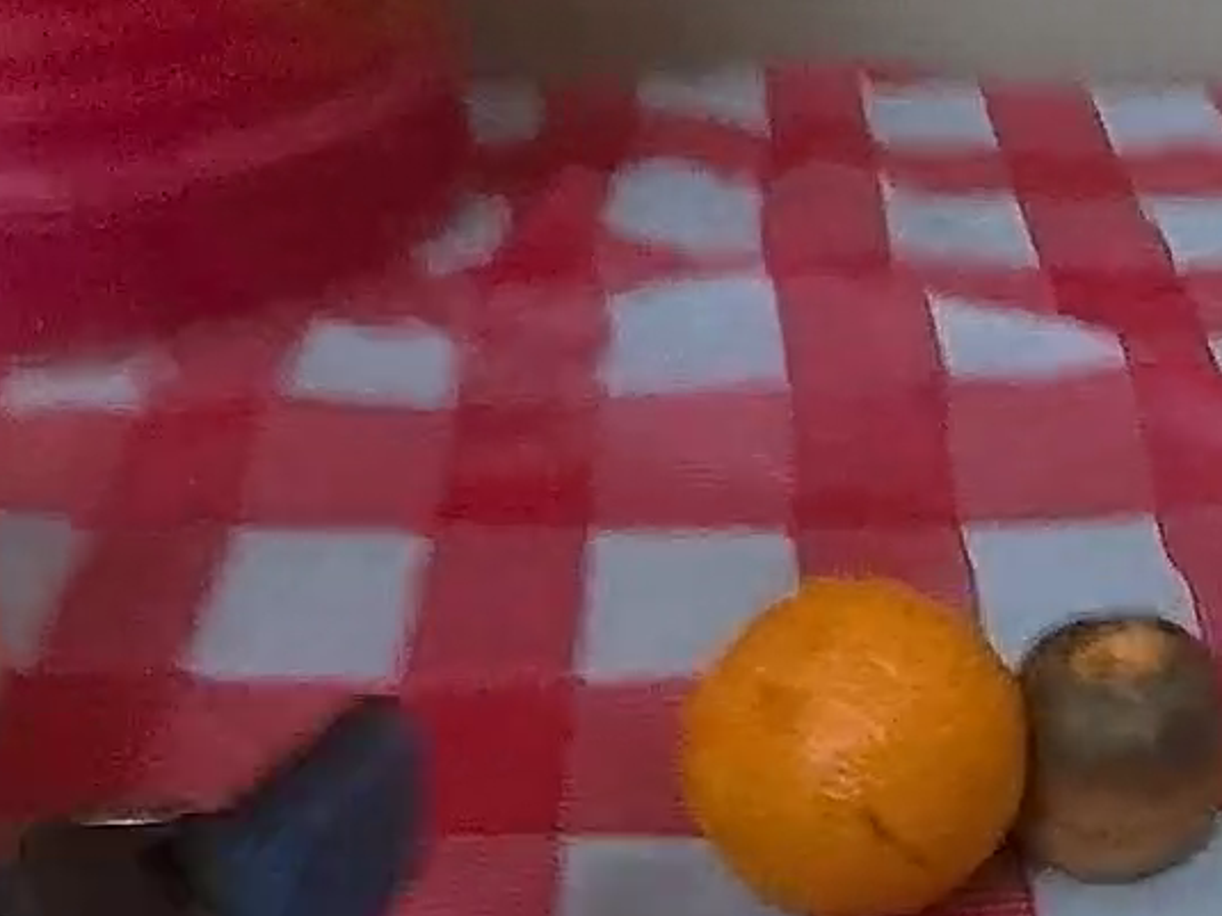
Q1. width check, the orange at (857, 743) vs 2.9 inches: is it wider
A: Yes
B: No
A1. B

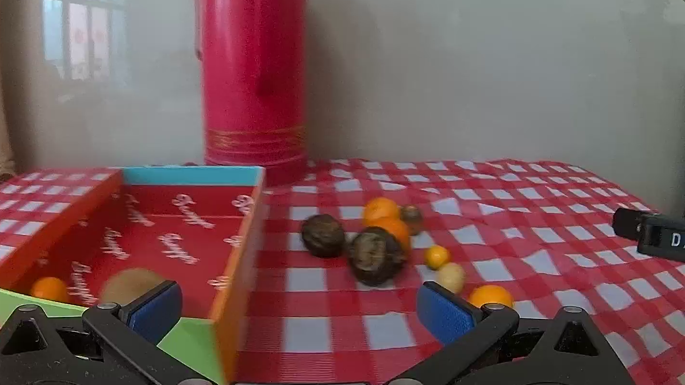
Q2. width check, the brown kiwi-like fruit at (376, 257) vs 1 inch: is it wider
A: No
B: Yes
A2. B

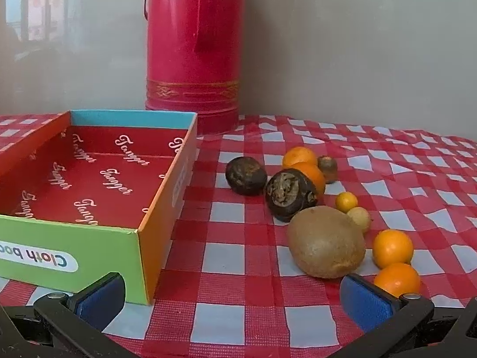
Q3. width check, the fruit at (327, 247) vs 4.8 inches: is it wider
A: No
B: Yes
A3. A

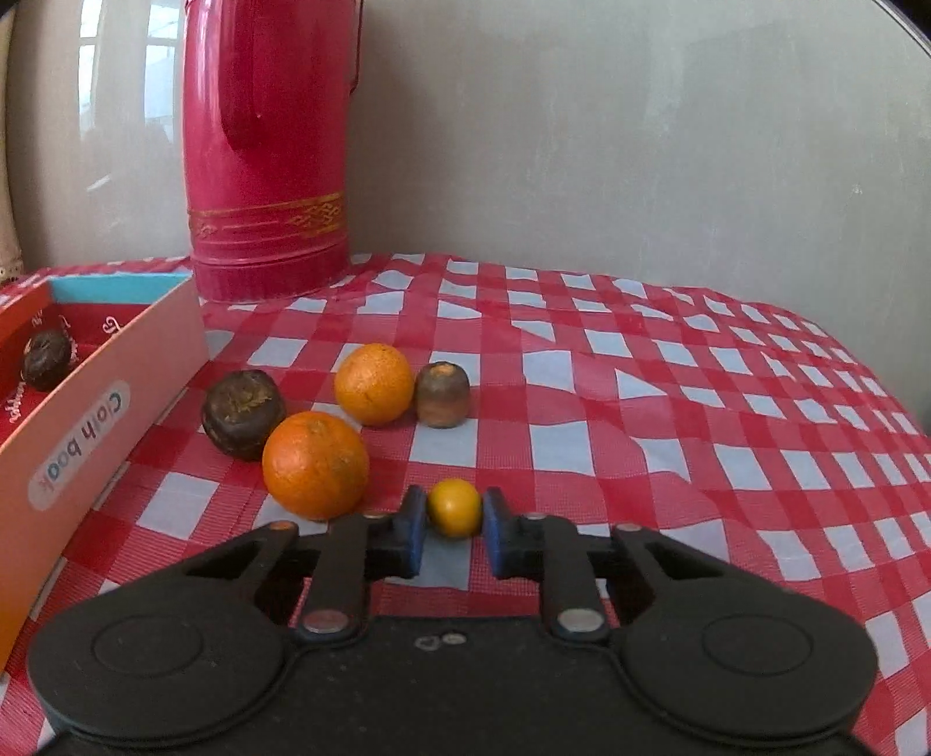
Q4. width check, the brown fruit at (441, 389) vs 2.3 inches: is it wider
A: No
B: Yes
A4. A

